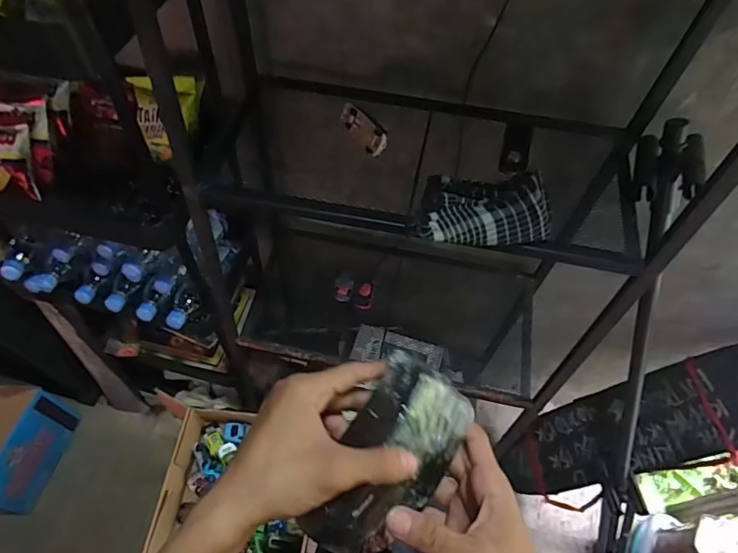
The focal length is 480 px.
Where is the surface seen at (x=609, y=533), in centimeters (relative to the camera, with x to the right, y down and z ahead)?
(59.2, 63.7, 122.6)

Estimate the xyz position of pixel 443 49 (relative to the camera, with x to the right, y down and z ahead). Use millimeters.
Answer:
(103, -316, 679)

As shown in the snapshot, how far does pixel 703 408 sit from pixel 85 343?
4.572ft

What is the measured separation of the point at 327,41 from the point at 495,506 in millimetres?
648

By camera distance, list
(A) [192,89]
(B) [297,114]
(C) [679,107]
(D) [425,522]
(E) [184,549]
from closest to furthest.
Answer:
(E) [184,549]
(D) [425,522]
(C) [679,107]
(A) [192,89]
(B) [297,114]

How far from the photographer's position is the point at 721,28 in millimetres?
584

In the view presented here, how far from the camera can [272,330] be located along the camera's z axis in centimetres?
137.8

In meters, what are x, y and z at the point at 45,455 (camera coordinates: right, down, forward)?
(-0.871, 0.481, 1.257)

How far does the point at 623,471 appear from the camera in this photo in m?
1.072

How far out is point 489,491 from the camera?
322 millimetres

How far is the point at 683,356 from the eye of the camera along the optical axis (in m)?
1.109

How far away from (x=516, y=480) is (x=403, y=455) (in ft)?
3.983

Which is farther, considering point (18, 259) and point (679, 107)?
point (18, 259)

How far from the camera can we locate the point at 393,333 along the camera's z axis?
1.280 meters

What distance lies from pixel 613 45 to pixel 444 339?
3.653 feet

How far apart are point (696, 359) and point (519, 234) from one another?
0.810m

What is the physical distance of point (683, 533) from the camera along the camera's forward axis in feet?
3.950

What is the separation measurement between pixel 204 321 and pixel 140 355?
1.207 ft

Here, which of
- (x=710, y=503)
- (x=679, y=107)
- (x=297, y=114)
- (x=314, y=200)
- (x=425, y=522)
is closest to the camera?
(x=425, y=522)

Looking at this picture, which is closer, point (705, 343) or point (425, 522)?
point (425, 522)

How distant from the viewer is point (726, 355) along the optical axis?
1055mm

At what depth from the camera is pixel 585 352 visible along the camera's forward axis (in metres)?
0.712

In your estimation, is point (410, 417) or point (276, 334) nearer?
point (410, 417)
